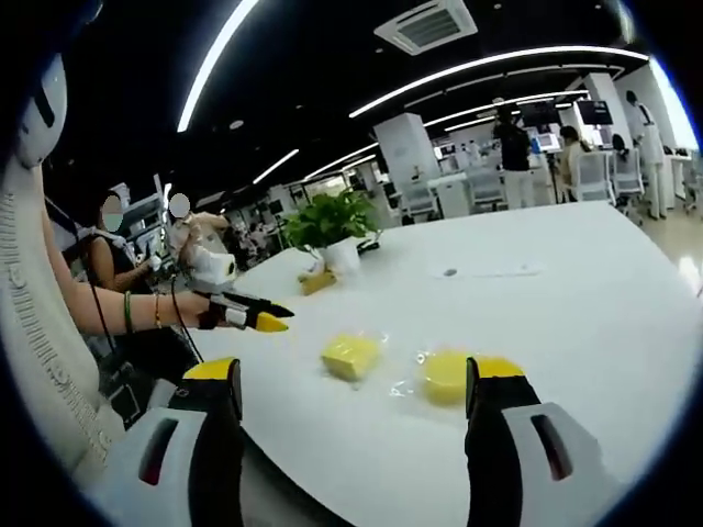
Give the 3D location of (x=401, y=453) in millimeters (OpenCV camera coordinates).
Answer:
(60, 242, 209)

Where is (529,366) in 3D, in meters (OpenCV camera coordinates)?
(0.259, 0.156, 0.239)

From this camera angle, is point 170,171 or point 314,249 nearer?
point 314,249

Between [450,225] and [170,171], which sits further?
[170,171]

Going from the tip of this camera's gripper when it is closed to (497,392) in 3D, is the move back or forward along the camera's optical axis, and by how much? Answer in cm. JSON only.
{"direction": "back", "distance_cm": 6.5}

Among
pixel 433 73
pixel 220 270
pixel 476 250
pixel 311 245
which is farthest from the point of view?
pixel 433 73

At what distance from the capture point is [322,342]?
0.524m

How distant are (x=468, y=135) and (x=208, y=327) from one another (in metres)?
6.567

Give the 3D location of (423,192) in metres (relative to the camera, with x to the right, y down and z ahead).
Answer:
(1.116, -1.070, 3.461)

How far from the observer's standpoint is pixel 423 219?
357.0 centimetres

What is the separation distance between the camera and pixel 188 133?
2350mm

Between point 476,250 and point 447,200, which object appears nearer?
point 476,250

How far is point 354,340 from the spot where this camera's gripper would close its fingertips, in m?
0.310

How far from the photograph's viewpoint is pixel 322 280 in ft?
2.783

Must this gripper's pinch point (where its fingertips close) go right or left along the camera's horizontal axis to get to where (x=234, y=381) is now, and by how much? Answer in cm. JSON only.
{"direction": "left", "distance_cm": 6.5}

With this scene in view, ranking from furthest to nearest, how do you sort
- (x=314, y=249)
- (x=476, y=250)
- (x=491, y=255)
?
(x=314, y=249) → (x=476, y=250) → (x=491, y=255)

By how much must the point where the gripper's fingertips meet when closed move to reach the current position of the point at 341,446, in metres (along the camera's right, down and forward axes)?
(-0.028, 0.205, 0.119)

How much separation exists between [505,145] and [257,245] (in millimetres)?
5535

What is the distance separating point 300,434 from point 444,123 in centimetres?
666.1

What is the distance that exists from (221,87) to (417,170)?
4.523 meters

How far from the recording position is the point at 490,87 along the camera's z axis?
3765mm

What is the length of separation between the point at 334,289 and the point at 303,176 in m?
5.203

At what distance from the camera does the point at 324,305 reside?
709 millimetres

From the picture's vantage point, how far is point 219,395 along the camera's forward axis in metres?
0.069

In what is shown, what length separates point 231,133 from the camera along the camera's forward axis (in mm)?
3017

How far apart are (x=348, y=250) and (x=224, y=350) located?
1.915 ft

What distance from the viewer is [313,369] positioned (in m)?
0.436
